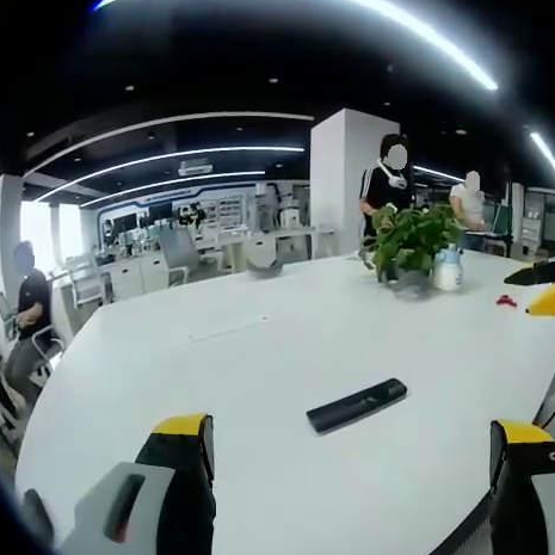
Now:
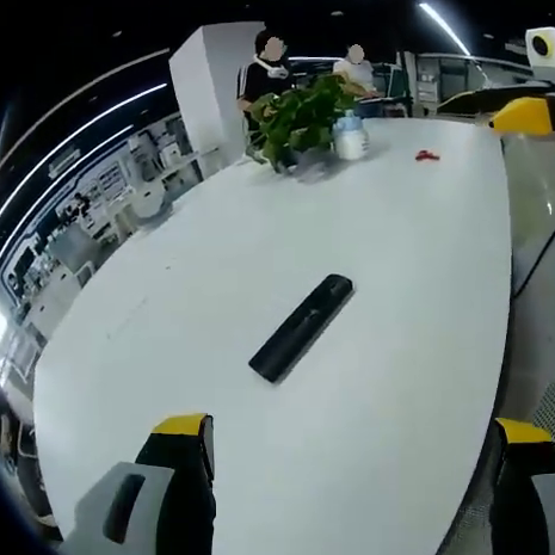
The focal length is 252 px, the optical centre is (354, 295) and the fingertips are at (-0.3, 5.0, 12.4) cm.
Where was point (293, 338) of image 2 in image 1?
[347, 410]
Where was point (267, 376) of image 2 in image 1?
[317, 426]
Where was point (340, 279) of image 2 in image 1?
[398, 384]
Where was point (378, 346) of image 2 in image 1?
[409, 439]
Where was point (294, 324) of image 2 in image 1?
[350, 402]
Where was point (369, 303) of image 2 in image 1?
[416, 407]
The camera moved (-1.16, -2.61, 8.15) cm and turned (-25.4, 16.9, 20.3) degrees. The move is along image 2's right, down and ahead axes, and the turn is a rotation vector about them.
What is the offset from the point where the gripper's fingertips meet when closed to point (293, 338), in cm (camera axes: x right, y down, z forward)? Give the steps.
Same point in image 1: (347, 410)
Lens distortion: too large to triangulate
Depth by eye ≈ 25.9 cm
Right of the camera ≈ -6.4 cm
Down from the camera ≈ 4.5 cm
From the fingertips = (right, down, depth) − fingertips = (-6.4, 4.5, 25.9) − (-0.3, 5.0, 12.4) = (-6.1, -0.5, 13.5) cm
Is that point where the fingertips would close? no
